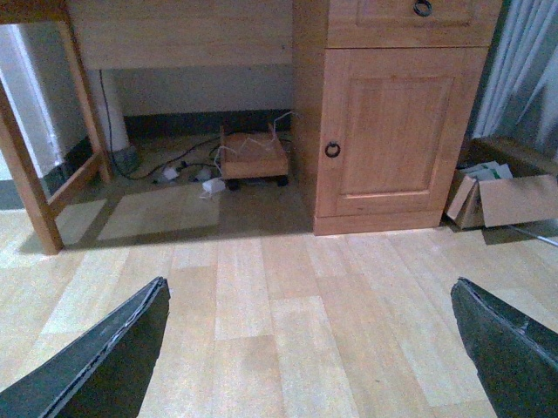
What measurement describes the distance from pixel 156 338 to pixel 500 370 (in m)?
0.085

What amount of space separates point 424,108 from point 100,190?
1.166 meters

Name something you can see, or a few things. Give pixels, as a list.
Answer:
- open cardboard box [501, 196]

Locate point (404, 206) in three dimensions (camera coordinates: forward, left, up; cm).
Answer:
(105.3, -37.9, 1.9)

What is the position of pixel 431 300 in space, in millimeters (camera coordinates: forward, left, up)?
(834, -367, -212)

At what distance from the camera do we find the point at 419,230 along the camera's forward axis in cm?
105.6

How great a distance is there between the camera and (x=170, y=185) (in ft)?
4.471

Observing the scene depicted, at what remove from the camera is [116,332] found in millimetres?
75

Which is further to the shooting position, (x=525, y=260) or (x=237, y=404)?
(x=525, y=260)

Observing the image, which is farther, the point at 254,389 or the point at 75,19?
the point at 75,19

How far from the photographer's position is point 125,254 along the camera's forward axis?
100.3 cm

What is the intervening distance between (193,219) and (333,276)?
1.687ft

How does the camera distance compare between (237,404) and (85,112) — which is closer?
(237,404)

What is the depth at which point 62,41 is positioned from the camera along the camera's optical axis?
3.644ft

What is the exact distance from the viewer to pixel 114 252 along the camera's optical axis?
1.016 meters

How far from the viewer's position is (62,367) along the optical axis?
0.067 metres

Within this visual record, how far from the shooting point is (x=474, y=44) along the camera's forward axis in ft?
2.720

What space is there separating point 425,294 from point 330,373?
0.334m
